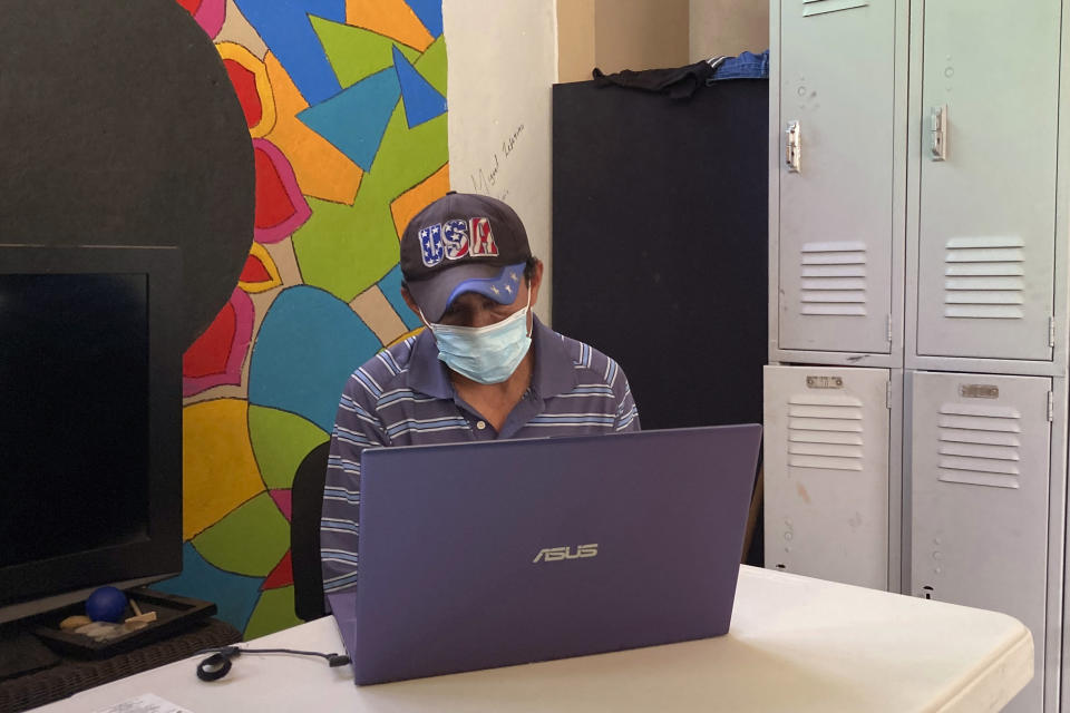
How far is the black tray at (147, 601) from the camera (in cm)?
153.4
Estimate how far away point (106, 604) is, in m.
1.536
